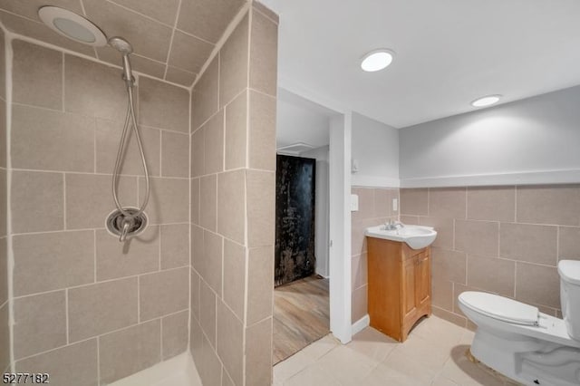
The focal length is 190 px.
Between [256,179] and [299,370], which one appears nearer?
[256,179]

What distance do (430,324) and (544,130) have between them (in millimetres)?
1865

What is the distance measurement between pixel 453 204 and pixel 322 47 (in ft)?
6.19

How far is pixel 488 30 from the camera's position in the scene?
881mm

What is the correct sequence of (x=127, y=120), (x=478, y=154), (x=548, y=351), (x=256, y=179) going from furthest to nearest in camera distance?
(x=478, y=154)
(x=548, y=351)
(x=127, y=120)
(x=256, y=179)

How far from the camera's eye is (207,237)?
0.96 m

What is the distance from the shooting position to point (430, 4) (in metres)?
0.76

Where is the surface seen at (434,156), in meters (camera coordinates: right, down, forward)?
(1.49, -0.38, 2.01)

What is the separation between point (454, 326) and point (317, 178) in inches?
91.1

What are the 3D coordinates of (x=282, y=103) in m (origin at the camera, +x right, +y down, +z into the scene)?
(-0.07, -0.77, 1.68)

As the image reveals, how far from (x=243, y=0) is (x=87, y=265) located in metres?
1.31

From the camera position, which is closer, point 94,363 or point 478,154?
point 94,363

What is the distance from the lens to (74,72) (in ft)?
2.96

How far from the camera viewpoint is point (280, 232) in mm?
2723

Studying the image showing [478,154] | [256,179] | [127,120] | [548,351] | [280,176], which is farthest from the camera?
[280,176]

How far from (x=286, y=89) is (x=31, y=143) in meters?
1.27

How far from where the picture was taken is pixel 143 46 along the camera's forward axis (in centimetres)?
87

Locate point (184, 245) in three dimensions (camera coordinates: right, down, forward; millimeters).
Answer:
(-640, 316, 1179)

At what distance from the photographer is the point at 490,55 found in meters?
1.06

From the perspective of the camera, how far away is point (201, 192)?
1038 millimetres

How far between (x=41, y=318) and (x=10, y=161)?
0.67 m

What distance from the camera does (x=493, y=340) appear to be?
1.36m

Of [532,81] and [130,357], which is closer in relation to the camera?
[130,357]
